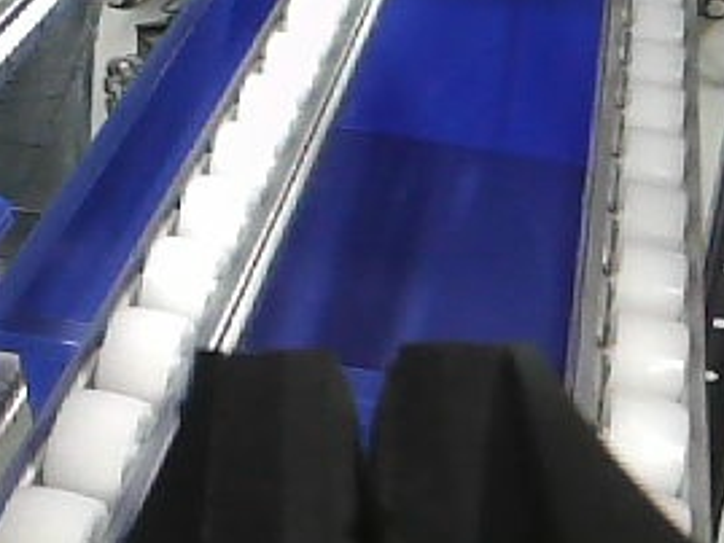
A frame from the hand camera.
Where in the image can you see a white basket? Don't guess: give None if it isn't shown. None
What distance is the spot at [391, 455] from the camera at? Reply in plain English. Around 10.4 centimetres.
Is the gap between the camera and the spot at [316, 57] smaller than 20 centimetres? True or false? False.
Locate any rollers with one point. Don't guess: give None if it isn't shown. [138, 353]
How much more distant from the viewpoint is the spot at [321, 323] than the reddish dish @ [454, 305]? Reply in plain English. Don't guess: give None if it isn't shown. None
